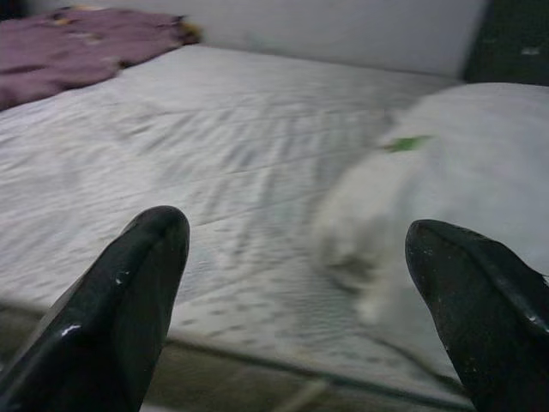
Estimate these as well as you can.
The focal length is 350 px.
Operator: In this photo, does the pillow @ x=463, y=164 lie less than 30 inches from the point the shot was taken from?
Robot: Yes.
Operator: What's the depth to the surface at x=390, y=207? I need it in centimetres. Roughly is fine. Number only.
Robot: 27
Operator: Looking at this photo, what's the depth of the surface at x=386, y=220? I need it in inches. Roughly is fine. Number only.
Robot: 11
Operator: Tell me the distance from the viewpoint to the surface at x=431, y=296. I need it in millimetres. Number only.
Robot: 93
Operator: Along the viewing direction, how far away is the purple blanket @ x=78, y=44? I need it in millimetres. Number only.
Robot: 1086
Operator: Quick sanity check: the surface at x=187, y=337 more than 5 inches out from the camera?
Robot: Yes.
